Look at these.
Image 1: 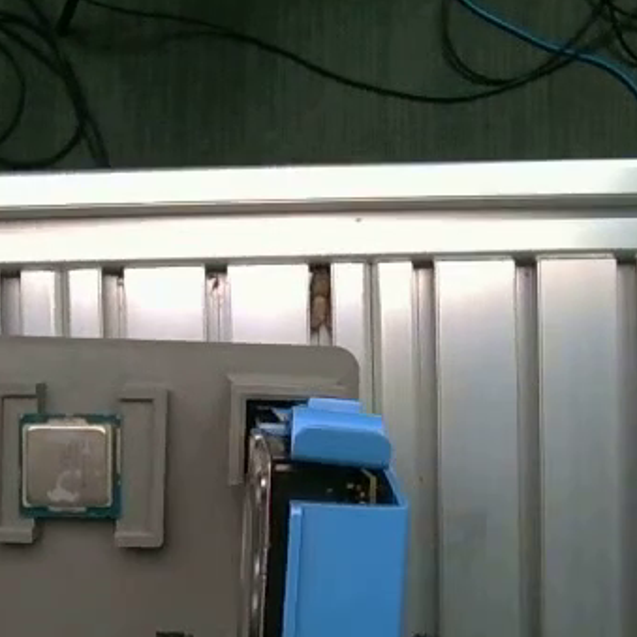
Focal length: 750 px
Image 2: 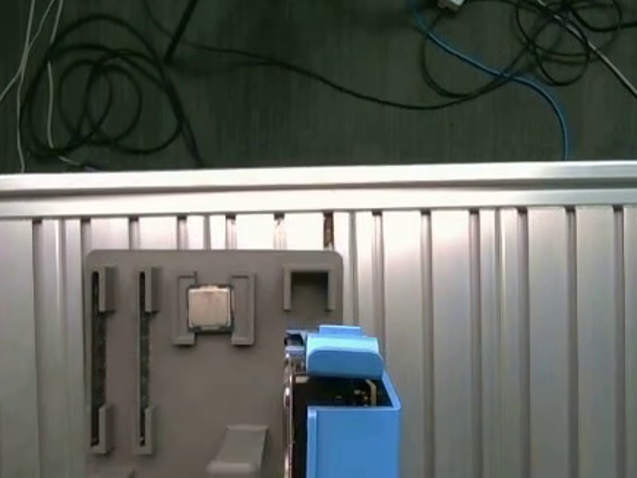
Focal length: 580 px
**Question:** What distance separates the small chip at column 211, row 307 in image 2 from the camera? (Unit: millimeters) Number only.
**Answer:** 455

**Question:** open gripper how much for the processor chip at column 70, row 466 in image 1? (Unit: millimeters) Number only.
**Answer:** 36

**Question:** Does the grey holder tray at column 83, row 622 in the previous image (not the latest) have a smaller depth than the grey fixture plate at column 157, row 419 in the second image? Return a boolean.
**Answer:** true

